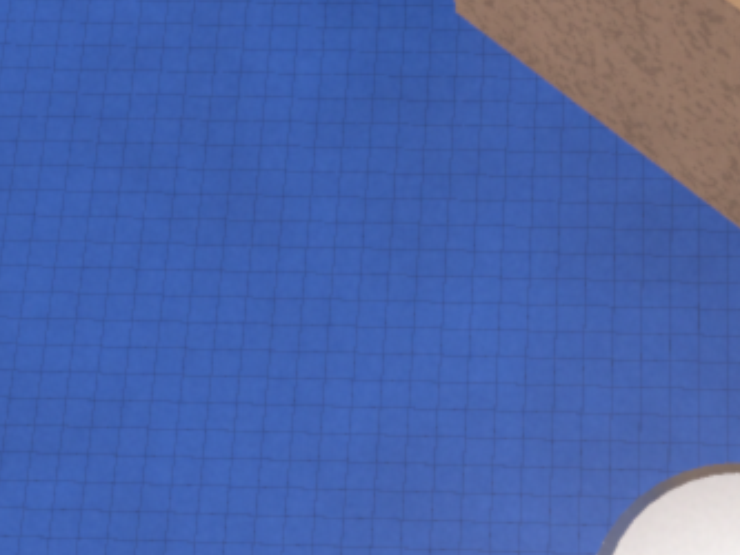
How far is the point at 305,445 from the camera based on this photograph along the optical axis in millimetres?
611

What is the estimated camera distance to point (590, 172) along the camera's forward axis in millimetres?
638

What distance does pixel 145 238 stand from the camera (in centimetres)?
64.3

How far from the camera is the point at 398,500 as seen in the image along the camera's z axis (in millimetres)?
602

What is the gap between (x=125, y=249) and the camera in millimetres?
642
